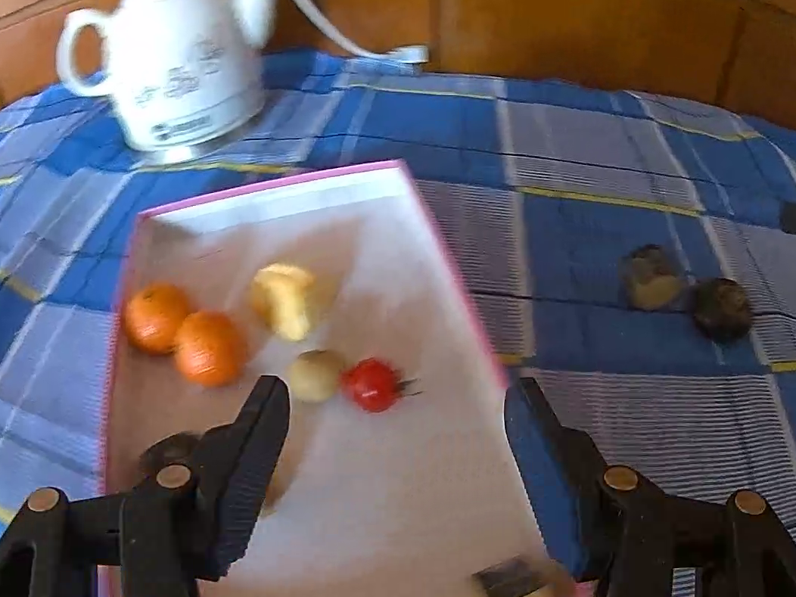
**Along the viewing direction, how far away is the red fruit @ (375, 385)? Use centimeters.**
Close to 20.7 cm.

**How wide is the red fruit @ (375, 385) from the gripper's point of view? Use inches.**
1.0 in or so.

